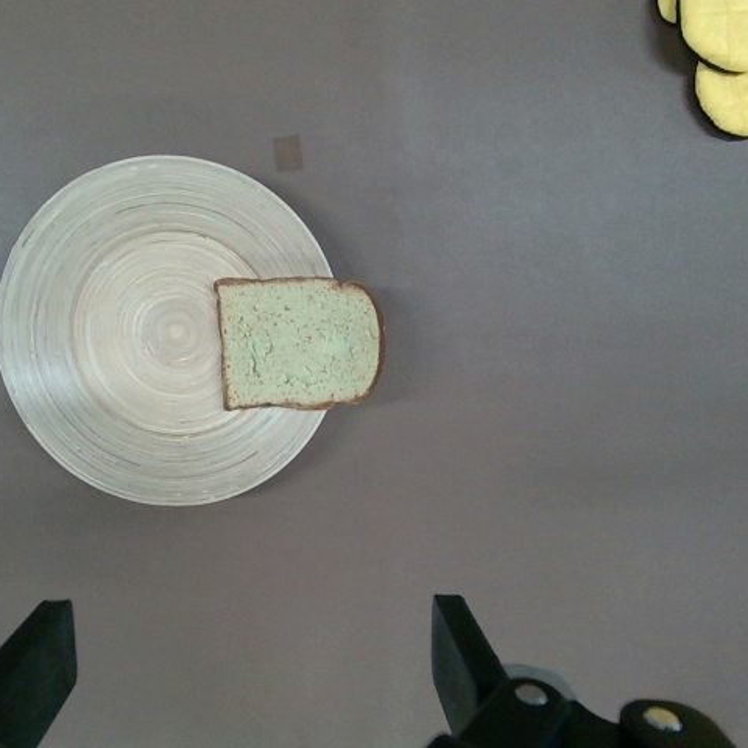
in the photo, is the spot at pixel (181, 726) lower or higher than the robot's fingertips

lower

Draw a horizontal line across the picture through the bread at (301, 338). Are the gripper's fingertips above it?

no

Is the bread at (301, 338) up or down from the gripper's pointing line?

up

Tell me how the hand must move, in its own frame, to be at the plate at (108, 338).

left 162 mm, up 66 mm and forward 399 mm

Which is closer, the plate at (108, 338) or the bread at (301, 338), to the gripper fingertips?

bread

